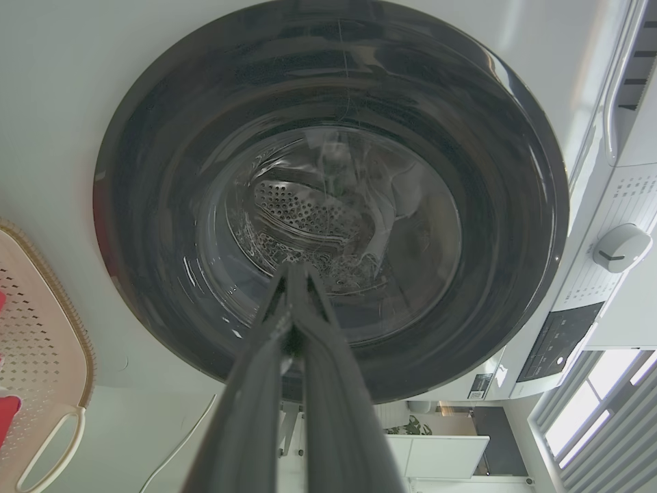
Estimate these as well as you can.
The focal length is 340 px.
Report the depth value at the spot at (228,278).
Around 42.7 centimetres
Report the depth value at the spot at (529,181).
Around 31.1 centimetres
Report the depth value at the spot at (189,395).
Around 53.3 centimetres
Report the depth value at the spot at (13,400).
Around 37.4 centimetres
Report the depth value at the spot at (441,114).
Around 29.1 centimetres
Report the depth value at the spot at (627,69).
Around 32.0 centimetres
